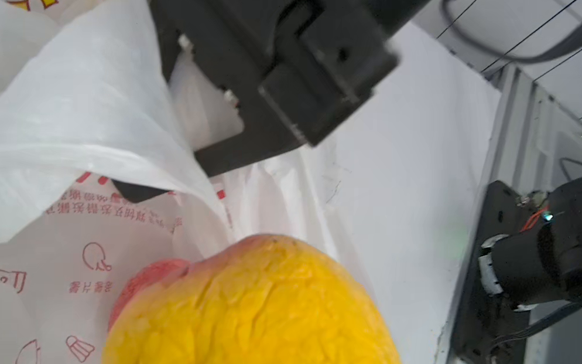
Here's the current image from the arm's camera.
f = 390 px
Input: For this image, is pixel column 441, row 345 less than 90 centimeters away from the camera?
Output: Yep
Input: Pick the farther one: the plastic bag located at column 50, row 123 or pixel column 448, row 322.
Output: Pixel column 448, row 322
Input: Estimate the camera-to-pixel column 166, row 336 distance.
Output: 7.0 centimeters
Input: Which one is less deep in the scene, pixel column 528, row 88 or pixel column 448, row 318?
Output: Pixel column 448, row 318
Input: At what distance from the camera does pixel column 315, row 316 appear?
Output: 7.6 centimeters
